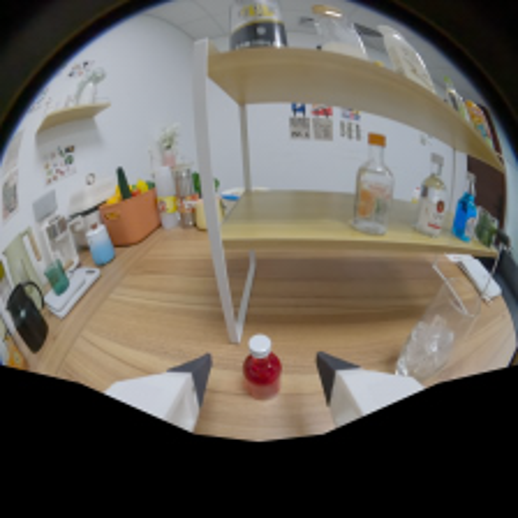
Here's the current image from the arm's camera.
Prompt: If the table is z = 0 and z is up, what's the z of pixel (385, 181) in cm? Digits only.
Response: 21.4

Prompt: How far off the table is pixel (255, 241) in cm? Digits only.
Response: 15.6

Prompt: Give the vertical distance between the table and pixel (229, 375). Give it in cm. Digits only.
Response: 0.0

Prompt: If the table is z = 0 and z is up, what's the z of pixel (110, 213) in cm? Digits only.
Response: 12.5

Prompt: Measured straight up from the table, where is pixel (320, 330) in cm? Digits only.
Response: 0.0

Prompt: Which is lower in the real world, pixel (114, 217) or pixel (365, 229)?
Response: pixel (114, 217)

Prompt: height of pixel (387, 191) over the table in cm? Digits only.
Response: 20.5

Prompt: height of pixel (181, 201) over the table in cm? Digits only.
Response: 9.6

